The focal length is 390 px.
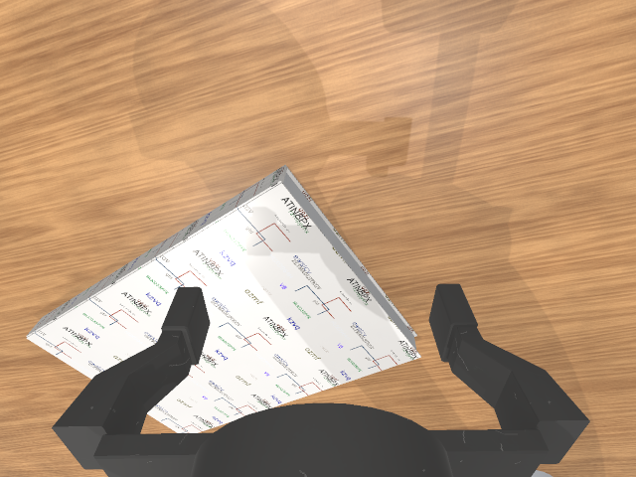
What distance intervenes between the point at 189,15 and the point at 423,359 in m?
0.27

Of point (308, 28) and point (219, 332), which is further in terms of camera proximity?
point (219, 332)

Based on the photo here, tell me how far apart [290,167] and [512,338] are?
8.07 inches

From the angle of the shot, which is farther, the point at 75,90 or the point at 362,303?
the point at 362,303

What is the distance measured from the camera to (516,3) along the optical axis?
16.2 centimetres

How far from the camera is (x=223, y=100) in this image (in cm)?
19.3

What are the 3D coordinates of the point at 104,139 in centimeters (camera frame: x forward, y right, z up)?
(20.9, -11.5, 5.3)

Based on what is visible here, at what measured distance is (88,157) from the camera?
21.5 centimetres

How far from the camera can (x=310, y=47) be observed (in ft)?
0.58

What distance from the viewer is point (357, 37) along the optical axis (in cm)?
17.3

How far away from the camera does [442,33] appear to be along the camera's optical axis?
17.0cm

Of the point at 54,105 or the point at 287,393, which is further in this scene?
the point at 287,393

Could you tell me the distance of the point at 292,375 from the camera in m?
0.29

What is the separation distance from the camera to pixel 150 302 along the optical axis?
25.3 centimetres

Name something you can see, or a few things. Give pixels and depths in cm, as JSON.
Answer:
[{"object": "book", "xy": [257, 304], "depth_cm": 24.8}]

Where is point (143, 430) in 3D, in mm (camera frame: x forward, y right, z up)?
(395, -178, -197)

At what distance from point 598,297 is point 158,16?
302 millimetres

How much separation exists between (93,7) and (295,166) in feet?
0.38
